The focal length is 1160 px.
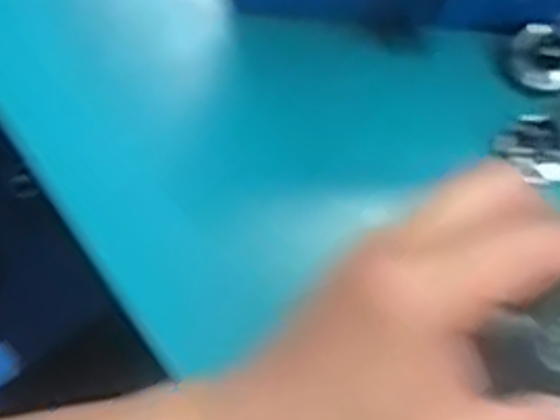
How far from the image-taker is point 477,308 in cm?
31.4

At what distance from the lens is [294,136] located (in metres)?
0.475

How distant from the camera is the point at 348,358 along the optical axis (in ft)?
1.038

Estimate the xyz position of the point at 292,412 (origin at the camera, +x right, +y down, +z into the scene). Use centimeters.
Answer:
(0.3, 5.6, 31.9)

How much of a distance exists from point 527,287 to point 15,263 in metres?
0.415

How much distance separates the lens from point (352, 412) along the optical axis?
314mm

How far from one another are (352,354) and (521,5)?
0.562 feet

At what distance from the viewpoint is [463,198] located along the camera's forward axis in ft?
1.072

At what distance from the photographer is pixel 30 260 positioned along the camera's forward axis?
0.666 meters

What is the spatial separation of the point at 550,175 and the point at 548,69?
0.136 ft

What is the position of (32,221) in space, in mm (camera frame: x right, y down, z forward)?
(-142, 7, 674)

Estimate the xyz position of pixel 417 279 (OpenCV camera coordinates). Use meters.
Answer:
(0.037, 0.019, 0.312)

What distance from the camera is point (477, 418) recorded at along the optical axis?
0.313 m

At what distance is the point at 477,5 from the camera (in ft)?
1.384

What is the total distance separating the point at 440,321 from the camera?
1.024 feet
